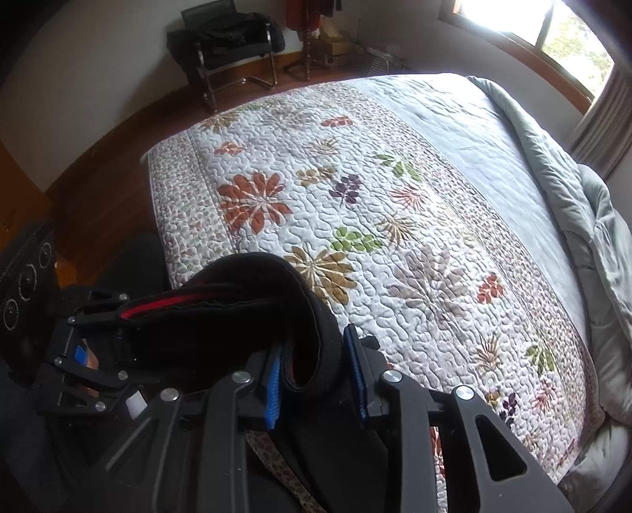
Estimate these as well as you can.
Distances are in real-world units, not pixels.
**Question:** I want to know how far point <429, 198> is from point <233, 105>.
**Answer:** It comes to 170 centimeters.

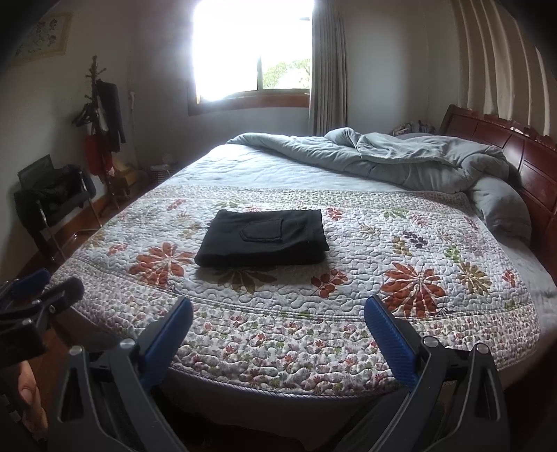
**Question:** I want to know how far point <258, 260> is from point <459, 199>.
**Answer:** It comes to 91 centimeters.

